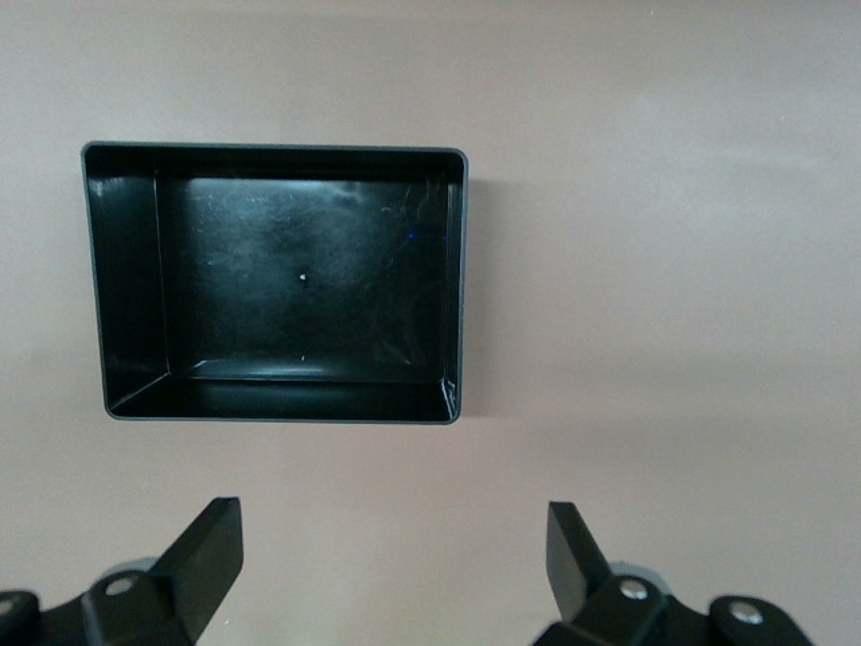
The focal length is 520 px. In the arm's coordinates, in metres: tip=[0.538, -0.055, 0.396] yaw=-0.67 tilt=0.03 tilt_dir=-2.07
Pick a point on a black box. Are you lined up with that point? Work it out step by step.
Black box: pixel (455, 283)
Spot straight below the gripper: (418, 326)
Error right in the image ≈ 0.037 m
Error up in the image ≈ 0.050 m
Image right, in the arm's axes = (cos(yaw), sin(yaw)) = (cos(-0.67), sin(-0.67)) = (0.784, -0.621)
Image up, in the arm's axes = (-sin(yaw), cos(yaw)) = (0.621, 0.784)
Move = error right × image right + error up × image up = 0.037 × (0.784, -0.621) + 0.050 × (0.621, 0.784) = (0.060, 0.016) m
Goal = tip + move = (0.538, -0.055) + (0.060, 0.016) = (0.598, -0.039) m
Length of the move = √(0.060² + 0.016²) = 0.062 m
Lined up (within 0.02 m)? 0.062 ≥ 0.02, so no
